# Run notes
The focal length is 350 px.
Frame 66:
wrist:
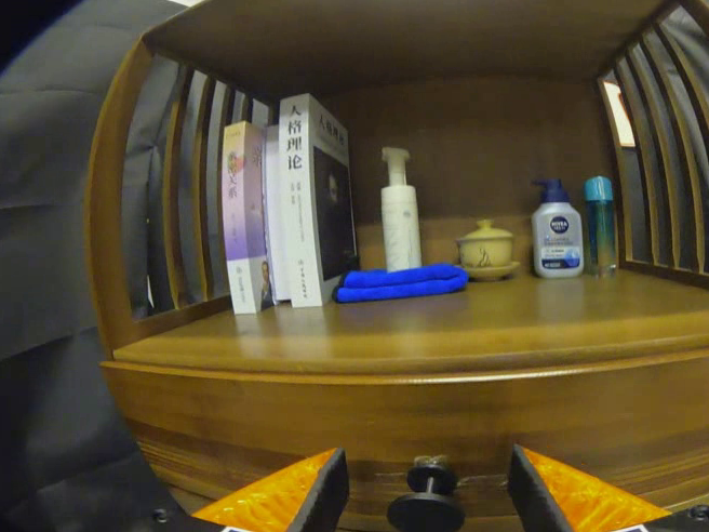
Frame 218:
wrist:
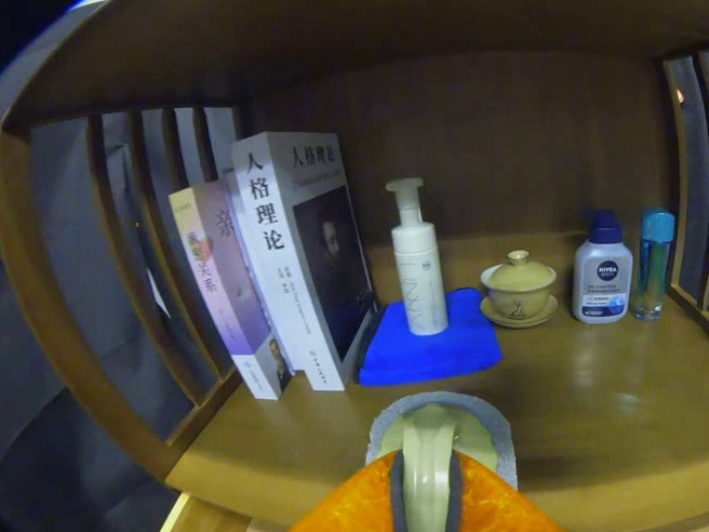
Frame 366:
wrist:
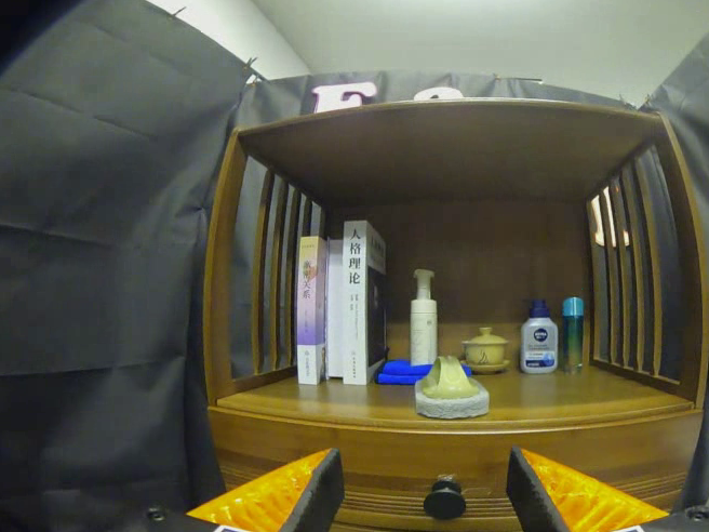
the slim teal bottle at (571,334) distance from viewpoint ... 48 centimetres
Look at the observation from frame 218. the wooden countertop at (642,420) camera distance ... 17 centimetres
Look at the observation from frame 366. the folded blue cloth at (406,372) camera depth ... 46 centimetres
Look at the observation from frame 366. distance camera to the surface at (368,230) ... 54 centimetres
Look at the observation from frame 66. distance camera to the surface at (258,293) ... 36 centimetres
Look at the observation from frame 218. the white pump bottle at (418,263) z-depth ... 33 centimetres
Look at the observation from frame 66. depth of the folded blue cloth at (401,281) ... 35 centimetres
